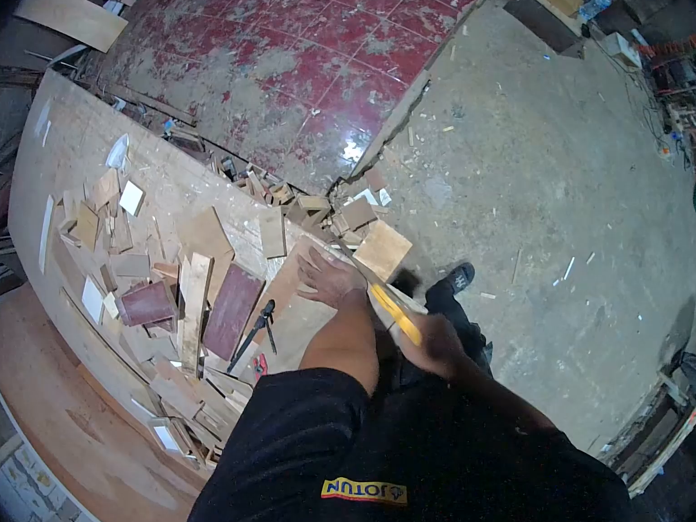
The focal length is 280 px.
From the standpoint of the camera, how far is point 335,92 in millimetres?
1087

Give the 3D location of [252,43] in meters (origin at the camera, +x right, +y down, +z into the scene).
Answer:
(-0.499, -1.114, 1.039)

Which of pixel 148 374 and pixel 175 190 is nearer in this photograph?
pixel 175 190

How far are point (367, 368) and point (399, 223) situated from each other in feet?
3.581

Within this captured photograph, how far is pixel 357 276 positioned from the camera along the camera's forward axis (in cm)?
58.7

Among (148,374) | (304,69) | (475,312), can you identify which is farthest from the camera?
(475,312)

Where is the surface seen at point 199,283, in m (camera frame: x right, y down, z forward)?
(-0.372, 0.053, 0.626)

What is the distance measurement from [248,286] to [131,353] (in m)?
0.579

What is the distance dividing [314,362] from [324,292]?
306 mm

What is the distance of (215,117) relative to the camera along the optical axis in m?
1.151

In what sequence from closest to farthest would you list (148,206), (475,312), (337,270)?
(337,270)
(148,206)
(475,312)

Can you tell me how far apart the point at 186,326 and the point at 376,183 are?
1.002m

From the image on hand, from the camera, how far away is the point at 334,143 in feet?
3.755

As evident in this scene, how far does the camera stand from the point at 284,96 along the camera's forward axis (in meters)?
1.107

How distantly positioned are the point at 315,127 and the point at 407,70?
0.501 meters

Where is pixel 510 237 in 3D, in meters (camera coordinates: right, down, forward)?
(0.846, -0.126, 1.275)

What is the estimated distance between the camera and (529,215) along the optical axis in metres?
1.246

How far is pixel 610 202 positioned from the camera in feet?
3.917

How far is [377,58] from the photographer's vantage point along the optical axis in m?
1.016

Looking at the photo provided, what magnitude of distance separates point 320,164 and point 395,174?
1.177 feet

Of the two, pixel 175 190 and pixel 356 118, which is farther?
pixel 356 118

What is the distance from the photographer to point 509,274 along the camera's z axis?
131.5cm

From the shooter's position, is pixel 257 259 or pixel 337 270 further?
pixel 257 259
